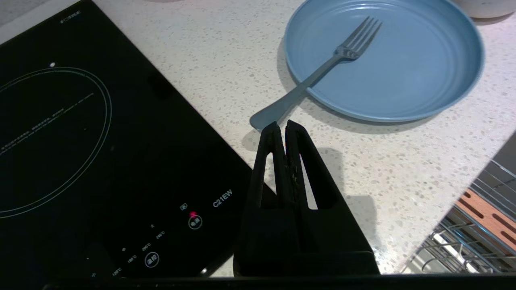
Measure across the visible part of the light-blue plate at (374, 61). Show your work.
Actual size ≈ 18.1 cm
Endpoints: (287, 61), (483, 61)
Size in the image = 483 - 287 = 196 px
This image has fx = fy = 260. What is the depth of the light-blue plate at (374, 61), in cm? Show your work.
Distance = focal length × actual size / size in the image = 260 × 18.1 / 196 = 24.0 cm
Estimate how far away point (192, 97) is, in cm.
28.6
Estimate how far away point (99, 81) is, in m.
0.301
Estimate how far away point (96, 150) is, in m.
0.260
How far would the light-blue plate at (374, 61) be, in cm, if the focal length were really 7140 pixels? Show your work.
Distance = focal length × actual size / size in the image = 7140 × 18.1 / 196 = 659.4 cm
